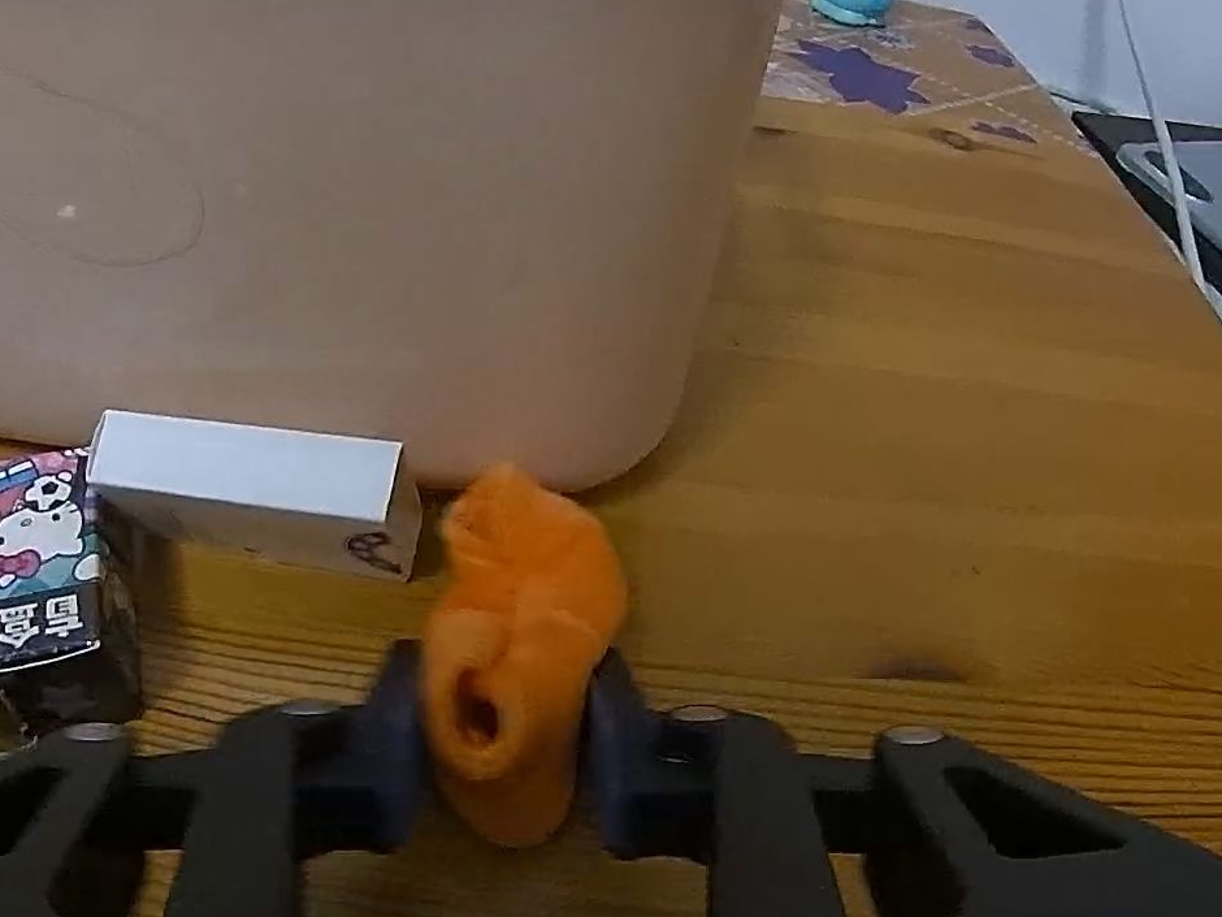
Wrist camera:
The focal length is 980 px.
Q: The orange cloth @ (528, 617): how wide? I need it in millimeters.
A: 23 millimeters.
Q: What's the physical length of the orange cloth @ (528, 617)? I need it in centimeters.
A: 6.0 centimeters.
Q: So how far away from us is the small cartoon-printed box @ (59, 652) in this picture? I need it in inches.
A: 5.7 inches.
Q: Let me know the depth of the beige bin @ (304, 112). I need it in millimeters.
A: 132 millimeters.
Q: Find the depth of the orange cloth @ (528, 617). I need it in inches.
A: 5.3 inches.
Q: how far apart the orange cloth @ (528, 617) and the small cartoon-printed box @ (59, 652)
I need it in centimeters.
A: 7.8 centimeters.
